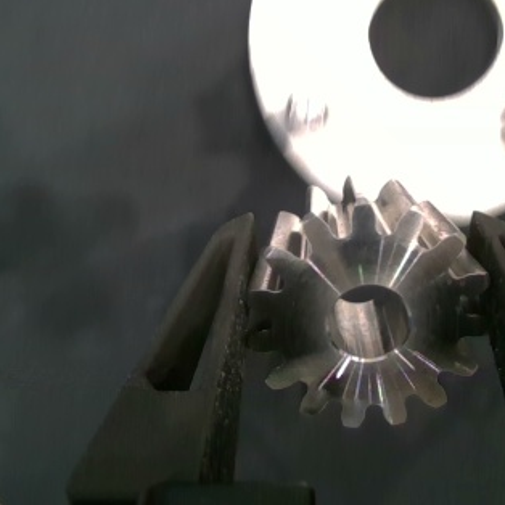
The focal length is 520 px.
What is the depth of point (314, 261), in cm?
9.9
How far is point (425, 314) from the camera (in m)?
0.10
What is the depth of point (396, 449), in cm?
24.3
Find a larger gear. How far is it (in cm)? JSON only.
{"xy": [367, 280], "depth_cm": 10.0}
